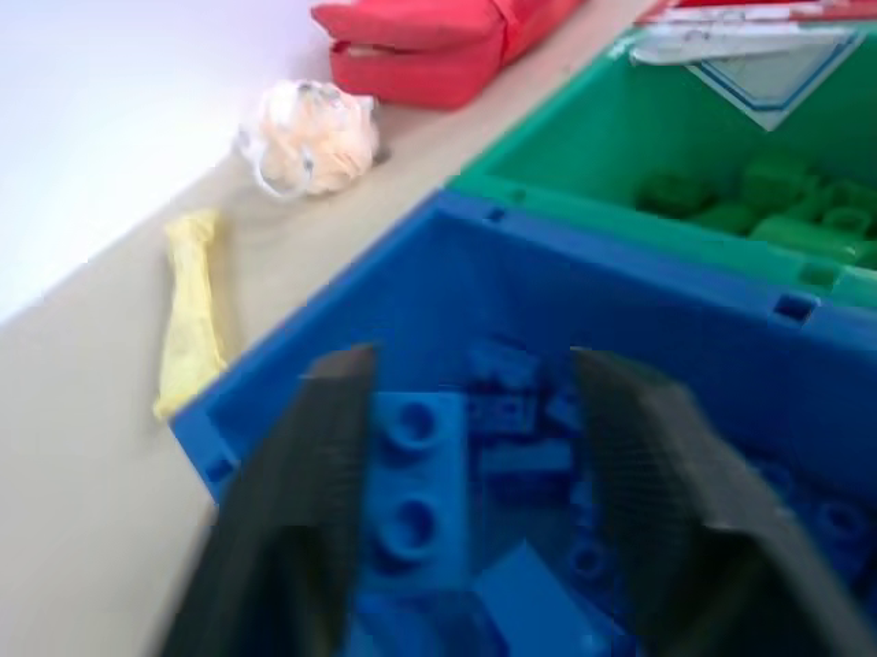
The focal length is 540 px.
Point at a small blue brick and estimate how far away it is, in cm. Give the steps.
Position in the image: (498, 363)
Endpoints: (469, 357), (539, 375)
Span in pixels = sqrt((539 - 469)^2 + (375 - 357)^2) = 72 px
True span ≈ 2.9 cm
Distance from the camera = focal length * true span / span in pixels = 540 * 2.9 / 72 = 21.8 cm
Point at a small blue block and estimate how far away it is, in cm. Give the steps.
Position in the image: (418, 478)
Endpoints: (415, 394), (415, 591)
Span in pixels = 591 - 394 = 197 px
True span ≈ 3.3 cm
Distance from the camera = focal length * true span / span in pixels = 540 * 3.3 / 197 = 9.0 cm
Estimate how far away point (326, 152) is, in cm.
37.4
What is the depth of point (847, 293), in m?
0.115
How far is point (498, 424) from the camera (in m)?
0.203
